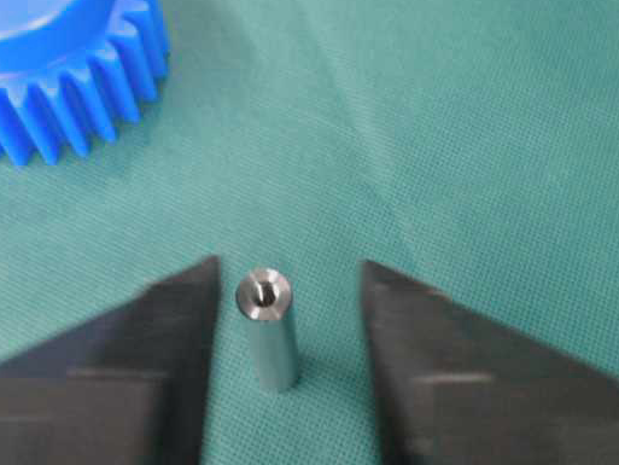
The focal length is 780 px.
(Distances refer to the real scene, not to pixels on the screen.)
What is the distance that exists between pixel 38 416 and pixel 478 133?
0.576 ft

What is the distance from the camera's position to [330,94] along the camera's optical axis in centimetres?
24.3

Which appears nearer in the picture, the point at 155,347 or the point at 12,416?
the point at 12,416

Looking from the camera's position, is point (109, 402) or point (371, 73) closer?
point (109, 402)

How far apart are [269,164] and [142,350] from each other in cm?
13.1

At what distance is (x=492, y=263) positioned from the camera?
0.213 m

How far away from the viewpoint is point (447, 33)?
0.835ft

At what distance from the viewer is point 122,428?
0.093 meters

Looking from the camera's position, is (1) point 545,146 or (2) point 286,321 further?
(1) point 545,146

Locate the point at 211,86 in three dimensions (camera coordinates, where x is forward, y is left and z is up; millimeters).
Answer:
(246, 31, 46)

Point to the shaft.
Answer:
[268, 330]

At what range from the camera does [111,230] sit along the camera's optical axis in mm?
221

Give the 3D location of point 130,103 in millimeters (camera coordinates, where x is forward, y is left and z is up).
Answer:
(232, 53, 38)

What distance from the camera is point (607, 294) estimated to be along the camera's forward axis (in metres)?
0.207

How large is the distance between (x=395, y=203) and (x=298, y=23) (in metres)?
0.075

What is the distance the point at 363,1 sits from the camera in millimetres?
262

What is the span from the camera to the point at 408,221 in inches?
8.65

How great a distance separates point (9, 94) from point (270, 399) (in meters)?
0.107
